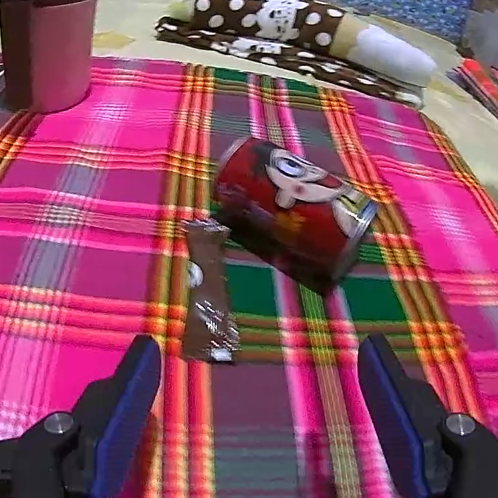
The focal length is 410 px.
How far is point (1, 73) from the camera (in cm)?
31.0
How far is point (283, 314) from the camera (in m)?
0.206
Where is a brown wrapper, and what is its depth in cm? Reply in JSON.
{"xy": [209, 338], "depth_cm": 18.1}
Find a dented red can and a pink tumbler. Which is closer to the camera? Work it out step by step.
Dented red can: pixel (309, 218), depth: about 20.4 cm
Pink tumbler: pixel (47, 4), depth: about 22.9 cm
Depths: 20.4 < 22.9
Answer: dented red can
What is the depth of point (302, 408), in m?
0.169
